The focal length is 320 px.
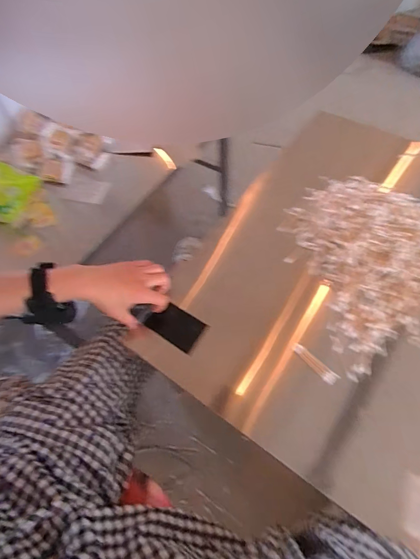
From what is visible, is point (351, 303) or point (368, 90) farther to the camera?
point (368, 90)

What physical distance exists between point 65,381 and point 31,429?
0.264 ft

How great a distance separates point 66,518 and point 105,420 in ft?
0.500

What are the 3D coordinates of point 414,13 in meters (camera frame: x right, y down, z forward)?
(1.292, -1.687, 1.886)

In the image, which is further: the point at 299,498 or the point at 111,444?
the point at 299,498

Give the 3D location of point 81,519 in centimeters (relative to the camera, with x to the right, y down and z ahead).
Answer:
(-14.7, 27.3, 38.1)

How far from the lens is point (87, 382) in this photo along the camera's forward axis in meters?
0.533

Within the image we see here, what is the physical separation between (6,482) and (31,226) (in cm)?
49.8

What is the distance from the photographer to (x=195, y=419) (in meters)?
0.931

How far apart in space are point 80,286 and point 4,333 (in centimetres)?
61.4

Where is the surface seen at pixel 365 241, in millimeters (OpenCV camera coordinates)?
(279, -70, 560)

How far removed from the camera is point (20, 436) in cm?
45.1

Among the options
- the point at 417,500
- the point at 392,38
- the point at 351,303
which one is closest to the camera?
the point at 417,500

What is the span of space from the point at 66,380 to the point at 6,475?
14.2 cm

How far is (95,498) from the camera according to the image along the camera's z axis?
439 mm

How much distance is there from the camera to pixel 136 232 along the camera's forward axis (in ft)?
4.274

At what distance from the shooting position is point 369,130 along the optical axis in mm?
845

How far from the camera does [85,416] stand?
0.496 meters

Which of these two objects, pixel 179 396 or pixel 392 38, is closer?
pixel 179 396

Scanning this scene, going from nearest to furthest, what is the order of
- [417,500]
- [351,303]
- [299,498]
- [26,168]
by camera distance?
[417,500] → [351,303] → [26,168] → [299,498]

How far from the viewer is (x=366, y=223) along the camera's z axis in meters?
0.567

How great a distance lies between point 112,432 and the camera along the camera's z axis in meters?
0.494

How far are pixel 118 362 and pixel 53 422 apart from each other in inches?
5.60
